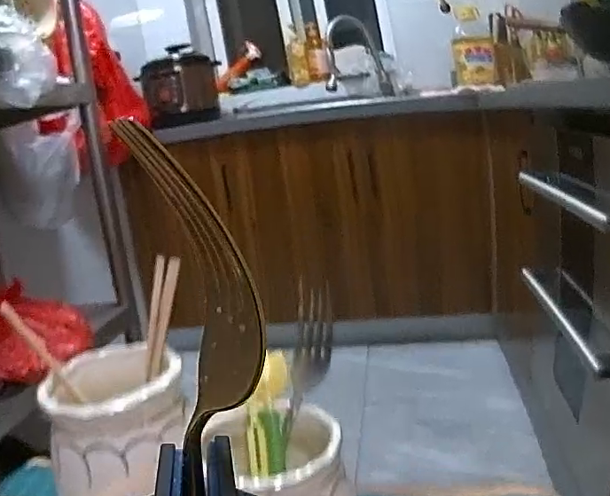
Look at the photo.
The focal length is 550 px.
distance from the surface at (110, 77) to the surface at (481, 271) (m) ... 1.28
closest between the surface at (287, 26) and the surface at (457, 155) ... surface at (457, 155)
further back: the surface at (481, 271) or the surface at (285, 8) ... surface at (285, 8)
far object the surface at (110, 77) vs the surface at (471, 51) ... surface at (471, 51)
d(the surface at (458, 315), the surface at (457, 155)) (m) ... 0.51
